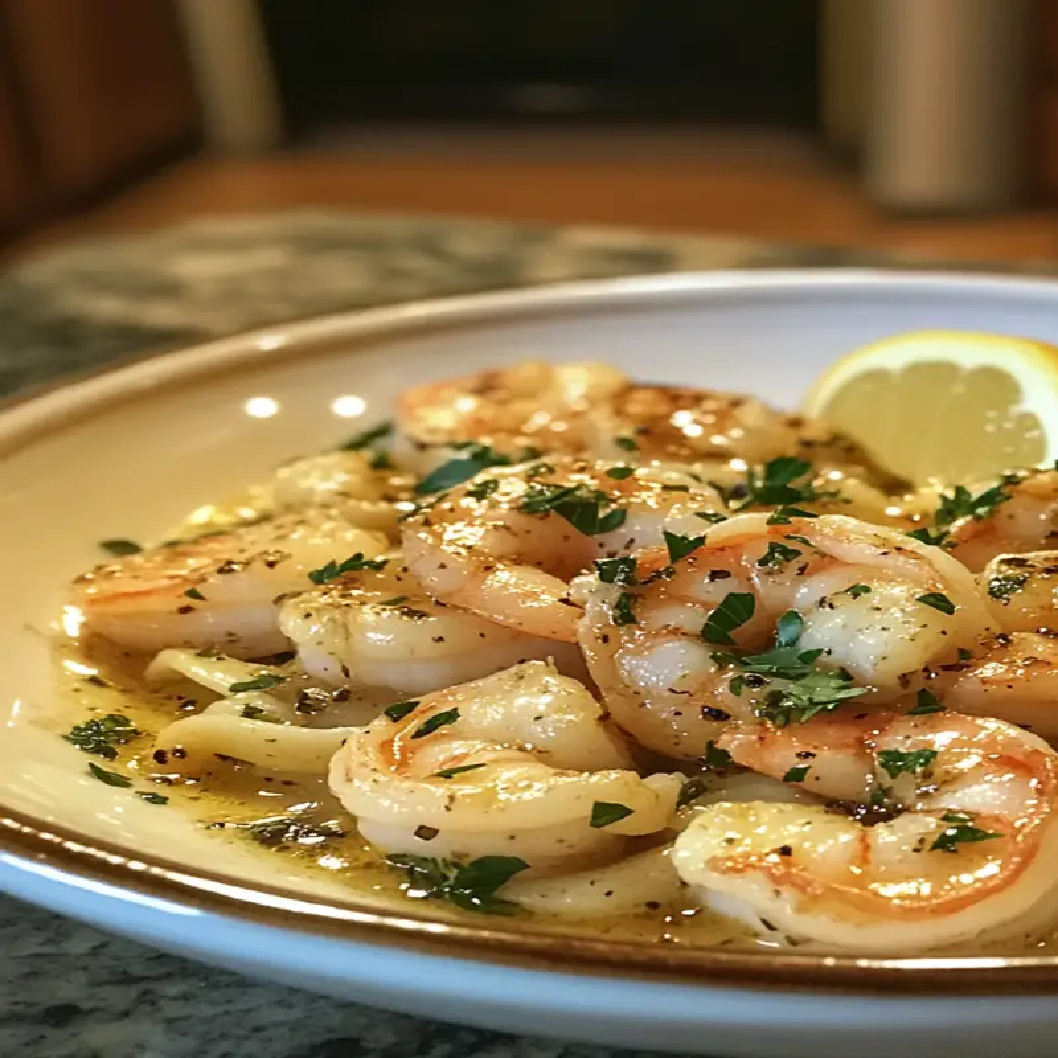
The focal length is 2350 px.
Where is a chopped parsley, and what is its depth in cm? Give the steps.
Pixel: (460, 881)
Edge pixels: (386, 861), (527, 866)
Apparent size = sqrt((527 - 386)^2 + (866 - 861)^2) = 141 px
Physical size ≈ 1.7 cm
Distance from the camera = focal length * physical size / apparent size = 2350 * 1.7 / 141 = 28.3 cm
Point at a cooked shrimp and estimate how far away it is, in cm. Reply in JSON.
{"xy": [922, 845], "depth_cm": 27.9}
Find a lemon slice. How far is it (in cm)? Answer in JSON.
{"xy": [985, 410], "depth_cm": 39.8}
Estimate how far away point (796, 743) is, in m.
0.295
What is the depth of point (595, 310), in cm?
45.8
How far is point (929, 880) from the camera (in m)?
0.275
